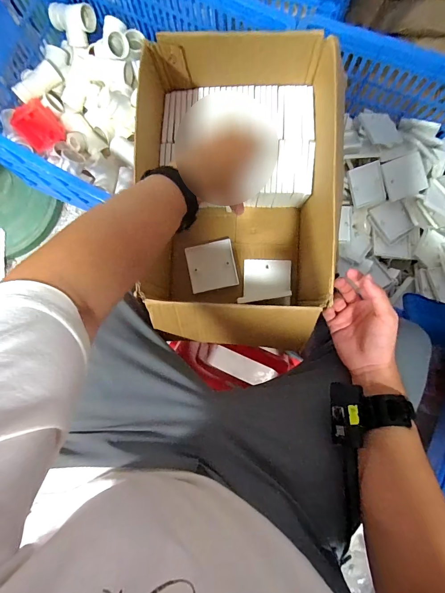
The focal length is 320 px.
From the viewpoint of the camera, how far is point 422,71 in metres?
0.595

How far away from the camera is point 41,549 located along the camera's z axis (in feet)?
0.527

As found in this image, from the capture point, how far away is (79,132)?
786 mm

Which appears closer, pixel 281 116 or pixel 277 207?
pixel 281 116

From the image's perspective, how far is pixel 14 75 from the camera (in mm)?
761

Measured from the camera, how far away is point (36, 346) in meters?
0.186

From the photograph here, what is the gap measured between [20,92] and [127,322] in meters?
0.691

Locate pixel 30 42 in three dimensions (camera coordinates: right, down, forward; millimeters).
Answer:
(-465, -614, 764)

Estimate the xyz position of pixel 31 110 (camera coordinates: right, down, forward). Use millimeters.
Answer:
(-444, -433, 737)

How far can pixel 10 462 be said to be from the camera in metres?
0.156

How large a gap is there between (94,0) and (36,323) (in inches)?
36.60

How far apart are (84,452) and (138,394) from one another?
0.284 feet

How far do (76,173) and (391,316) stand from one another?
75.9 centimetres

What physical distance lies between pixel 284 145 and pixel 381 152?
1.090 feet

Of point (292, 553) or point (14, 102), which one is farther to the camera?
point (14, 102)

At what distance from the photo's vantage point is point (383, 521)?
324 mm

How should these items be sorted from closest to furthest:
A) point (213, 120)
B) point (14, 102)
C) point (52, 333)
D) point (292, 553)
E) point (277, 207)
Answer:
point (52, 333)
point (292, 553)
point (213, 120)
point (277, 207)
point (14, 102)

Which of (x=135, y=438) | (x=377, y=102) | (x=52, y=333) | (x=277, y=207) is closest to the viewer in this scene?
(x=52, y=333)

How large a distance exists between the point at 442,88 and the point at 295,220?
402 mm

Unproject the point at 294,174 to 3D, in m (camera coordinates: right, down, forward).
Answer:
(0.113, -0.192, 0.499)

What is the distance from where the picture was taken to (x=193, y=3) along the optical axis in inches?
25.60

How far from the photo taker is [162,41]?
41.7 cm
